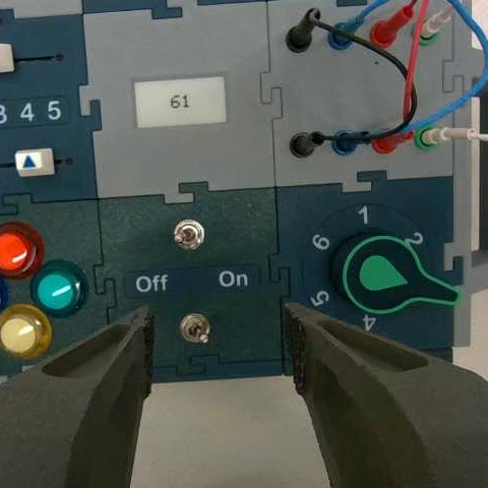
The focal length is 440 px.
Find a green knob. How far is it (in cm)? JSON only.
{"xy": [382, 283], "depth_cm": 22.8}
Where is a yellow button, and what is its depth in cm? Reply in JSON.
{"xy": [22, 332], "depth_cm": 24.6}
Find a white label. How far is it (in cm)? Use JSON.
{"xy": [179, 101], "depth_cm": 24.1}
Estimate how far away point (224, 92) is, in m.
0.240
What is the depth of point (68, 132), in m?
0.243
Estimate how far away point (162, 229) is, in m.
0.248
